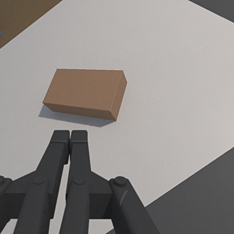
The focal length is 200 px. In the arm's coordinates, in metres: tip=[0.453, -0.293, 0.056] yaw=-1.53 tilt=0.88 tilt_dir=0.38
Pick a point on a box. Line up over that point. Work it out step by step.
Box: at (87, 93)
Where the gripper would land, going straight down: (123, 179)
Error right in the picture ≈ -0.035 m
Error up in the picture ≈ 0.115 m
Picture right, in the arm's axes = (cos(yaw), sin(yaw)) = (cos(-1.53), sin(-1.53)) = (0.041, -0.999)
Picture up, in the arm's axes = (-sin(yaw), cos(yaw)) = (0.999, 0.041)
Move = error right · picture right + error up · picture up = -0.035 · (0.041, -0.999) + 0.115 · (0.999, 0.041) = (0.113, 0.040) m
New position = tip + move = (0.453, -0.293) + (0.113, 0.040) = (0.566, -0.253) m
Length of the move = √(0.113² + 0.040²) = 0.120 m
Lined up to begin with (within 0.02 m)? 0.120 ≥ 0.02, so no
